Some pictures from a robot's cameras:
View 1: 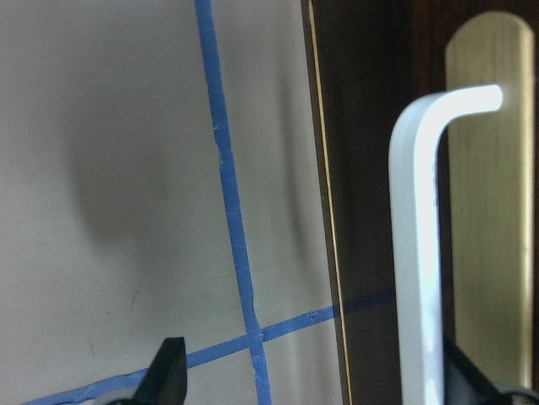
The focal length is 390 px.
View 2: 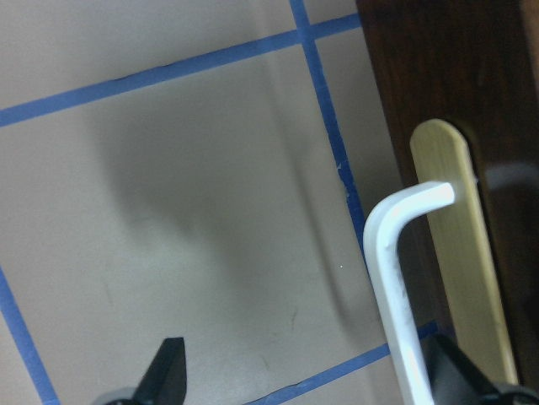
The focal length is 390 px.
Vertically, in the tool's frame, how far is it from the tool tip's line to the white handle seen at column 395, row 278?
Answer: Move 2.7 cm up.
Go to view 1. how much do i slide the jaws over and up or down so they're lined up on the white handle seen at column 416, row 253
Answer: Jog 3.5 cm right and 4.5 cm up.
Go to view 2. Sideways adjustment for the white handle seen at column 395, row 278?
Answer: 3.9 cm right, more or less.
